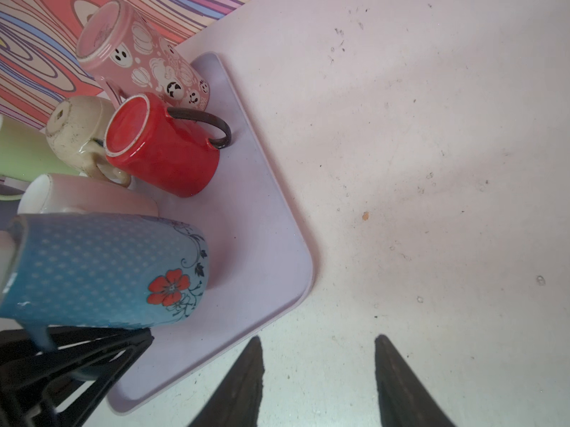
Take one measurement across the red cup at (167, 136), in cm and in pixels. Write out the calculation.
Real size ≈ 8.4 cm
Edge pixels: (146, 181), (181, 107)
Size in the image = √((181 − 146)² + (181 − 107)²) = 82 px
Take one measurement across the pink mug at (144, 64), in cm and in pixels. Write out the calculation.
Real size ≈ 9.2 cm
Edge pixels: (110, 98), (168, 42)
Size in the image = √((168 − 110)² + (98 − 42)²) = 81 px
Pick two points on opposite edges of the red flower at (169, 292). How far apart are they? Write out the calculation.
Real size ≈ 2.3 cm
Edge pixels: (160, 276), (175, 302)
Size in the image = √((175 − 160)² + (302 − 276)²) = 30 px
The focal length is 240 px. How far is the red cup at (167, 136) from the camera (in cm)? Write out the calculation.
Depth = focal length × real size / size in the image = 240 × 8.4 / 82 = 24.6 cm
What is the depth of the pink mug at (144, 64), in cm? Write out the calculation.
Depth = focal length × real size / size in the image = 240 × 9.2 / 81 = 27.3 cm
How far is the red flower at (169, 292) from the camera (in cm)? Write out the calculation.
Depth = focal length × real size / size in the image = 240 × 2.3 / 30 = 18.4 cm
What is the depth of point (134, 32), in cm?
25.3
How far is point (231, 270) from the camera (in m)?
0.25
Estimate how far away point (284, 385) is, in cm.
20.2
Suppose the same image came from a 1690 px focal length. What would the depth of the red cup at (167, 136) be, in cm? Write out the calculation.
Depth = focal length × real size / size in the image = 1690 × 8.4 / 82 = 173.1 cm
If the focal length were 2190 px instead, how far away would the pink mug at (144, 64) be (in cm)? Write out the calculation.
Depth = focal length × real size / size in the image = 2190 × 9.2 / 81 = 248.7 cm
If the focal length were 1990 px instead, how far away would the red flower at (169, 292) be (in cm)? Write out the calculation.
Depth = focal length × real size / size in the image = 1990 × 2.3 / 30 = 152.6 cm
